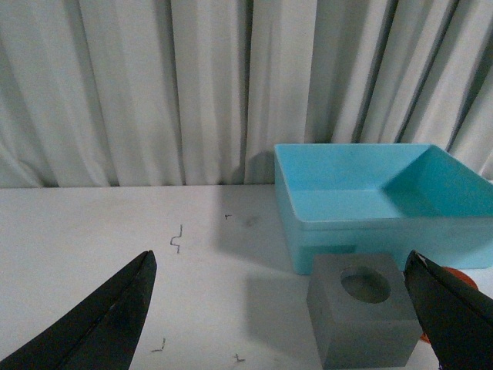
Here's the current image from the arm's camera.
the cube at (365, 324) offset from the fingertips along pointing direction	101 mm
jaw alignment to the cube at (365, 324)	99 mm right, 174 mm down
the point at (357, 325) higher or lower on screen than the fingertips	lower
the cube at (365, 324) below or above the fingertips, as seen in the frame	below
